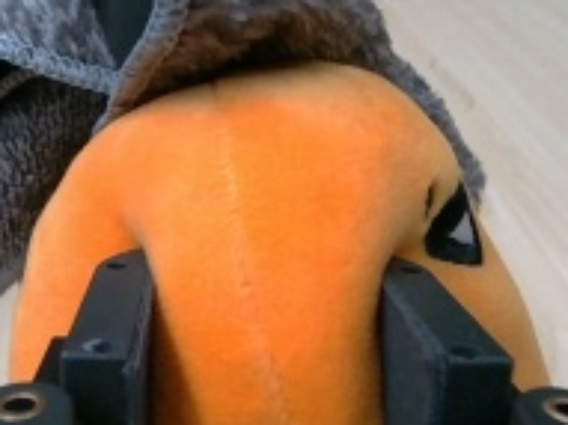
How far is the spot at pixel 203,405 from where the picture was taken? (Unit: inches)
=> 3.1
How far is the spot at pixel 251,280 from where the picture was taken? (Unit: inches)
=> 3.2
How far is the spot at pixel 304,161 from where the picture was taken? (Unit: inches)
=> 3.5
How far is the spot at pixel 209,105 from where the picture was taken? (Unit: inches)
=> 3.7
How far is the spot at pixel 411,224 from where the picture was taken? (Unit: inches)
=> 3.9
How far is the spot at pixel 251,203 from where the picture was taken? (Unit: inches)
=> 3.4
